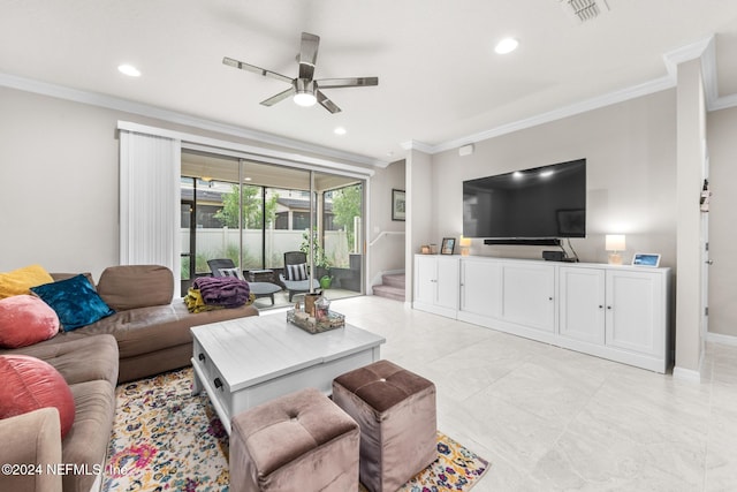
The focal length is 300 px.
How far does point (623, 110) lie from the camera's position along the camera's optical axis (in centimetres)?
314

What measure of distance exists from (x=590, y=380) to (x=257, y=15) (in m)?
3.68

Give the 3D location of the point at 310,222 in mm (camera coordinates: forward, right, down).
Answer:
(5199, -1006, -398)

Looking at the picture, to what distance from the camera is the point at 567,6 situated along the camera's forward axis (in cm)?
197

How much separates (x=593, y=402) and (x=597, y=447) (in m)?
0.54

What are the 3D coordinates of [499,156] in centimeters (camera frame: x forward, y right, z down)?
(422, 183, -126)

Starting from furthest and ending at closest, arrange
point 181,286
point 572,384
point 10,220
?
point 181,286 → point 10,220 → point 572,384

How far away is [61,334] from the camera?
216 centimetres

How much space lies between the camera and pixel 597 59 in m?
2.57

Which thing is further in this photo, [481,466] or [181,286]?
[181,286]

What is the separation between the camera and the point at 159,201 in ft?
11.9

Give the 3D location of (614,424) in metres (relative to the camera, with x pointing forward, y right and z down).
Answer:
(1.82, 1.48, 1.08)

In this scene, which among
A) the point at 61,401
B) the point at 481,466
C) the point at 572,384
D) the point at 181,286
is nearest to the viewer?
the point at 61,401

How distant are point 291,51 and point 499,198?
9.65 feet

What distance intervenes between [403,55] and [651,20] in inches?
68.1

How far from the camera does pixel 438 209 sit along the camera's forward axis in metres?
5.08

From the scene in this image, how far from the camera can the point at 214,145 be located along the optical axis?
4.01 meters

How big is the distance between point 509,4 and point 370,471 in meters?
2.82

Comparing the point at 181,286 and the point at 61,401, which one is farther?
the point at 181,286

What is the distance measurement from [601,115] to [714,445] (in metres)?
3.07

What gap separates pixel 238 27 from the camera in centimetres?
219

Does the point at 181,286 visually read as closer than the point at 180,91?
No

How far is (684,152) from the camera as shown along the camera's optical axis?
2395 mm
